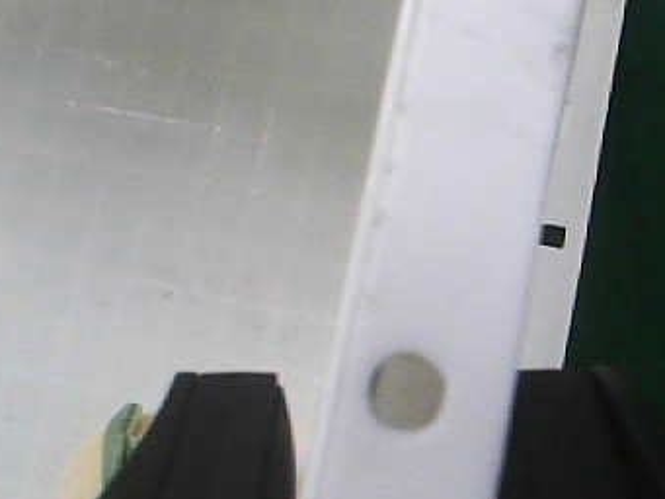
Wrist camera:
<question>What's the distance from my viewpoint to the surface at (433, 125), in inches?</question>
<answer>3.3 in</answer>
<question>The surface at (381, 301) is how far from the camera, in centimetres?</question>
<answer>8.1 cm</answer>
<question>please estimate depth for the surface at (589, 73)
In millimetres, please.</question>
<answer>260 mm</answer>
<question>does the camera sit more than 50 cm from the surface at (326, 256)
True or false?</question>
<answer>false</answer>
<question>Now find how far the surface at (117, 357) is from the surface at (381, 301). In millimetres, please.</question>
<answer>269 mm</answer>
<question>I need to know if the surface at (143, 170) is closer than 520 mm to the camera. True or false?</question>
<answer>true</answer>
